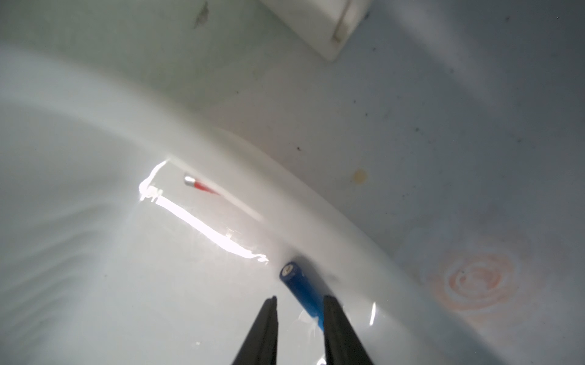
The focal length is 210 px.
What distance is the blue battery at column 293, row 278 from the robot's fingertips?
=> 1.1 centimetres
